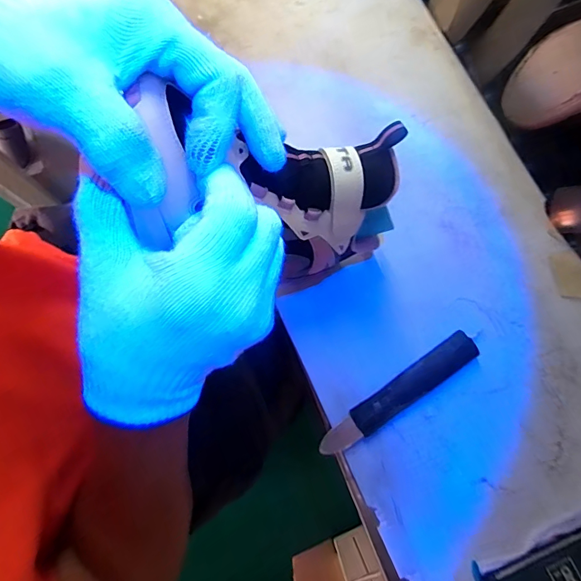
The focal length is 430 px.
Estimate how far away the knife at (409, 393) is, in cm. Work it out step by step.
Opposite edges: (320, 452), (473, 340)
Actual size across the line of sight ≈ 17.3 cm
Size in the image = sqrt((473 - 320)^2 + (452 - 340)^2) = 190 px
Distance from the camera = focal length * actual size / size in the image = 430 * 17.3 / 190 = 39.2 cm
